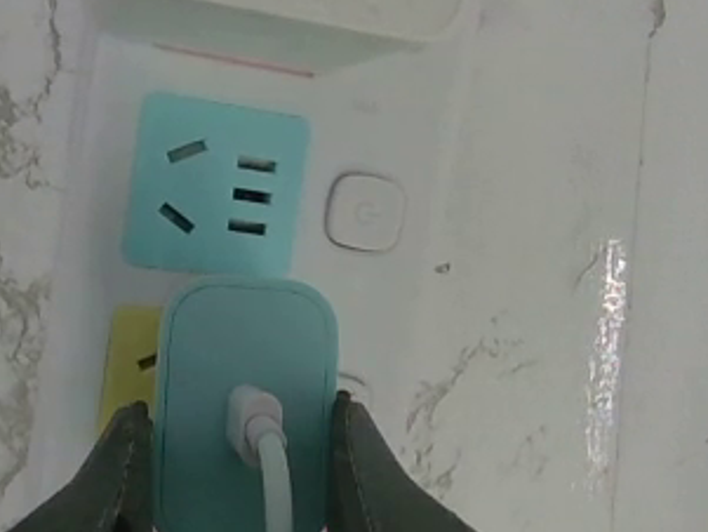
Question: In this image, is the point at column 521, row 276 over 6.3 in away from the camera? Write 1 for yes and 0 for no.
Answer: 1

Question: I wonder if the point at column 281, row 453 is further away from the camera than the point at column 64, row 443. Write 1 for yes and 0 for no.
Answer: 0

Question: Tell me how far into the scene the point at column 659, row 326 sits, measured from the camera. Report lengths in inches. Number only.
Answer: 9.9

Question: What depth would a depth sensor at the camera report for the point at column 678, row 290 in inches? Number only.
Answer: 9.9

Question: Judging from the image, how far is the point at column 521, row 276 from the point at column 368, row 90 in inches? Number only.
Answer: 2.4

Question: So how far away from us is the point at column 556, row 57 in this picture in inches? Number only.
Answer: 9.2

Question: How far off is the point at column 368, row 90 from whoever took this picture in inches? Number only.
Answer: 8.7

